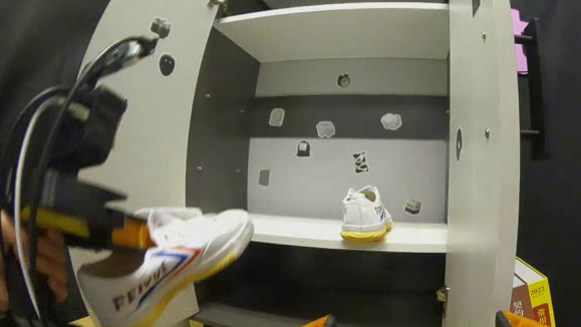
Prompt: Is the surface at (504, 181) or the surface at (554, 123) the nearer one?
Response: the surface at (504, 181)

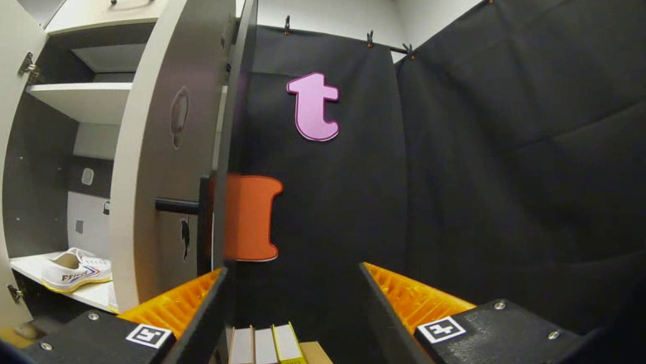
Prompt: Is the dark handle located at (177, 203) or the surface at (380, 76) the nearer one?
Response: the dark handle located at (177, 203)

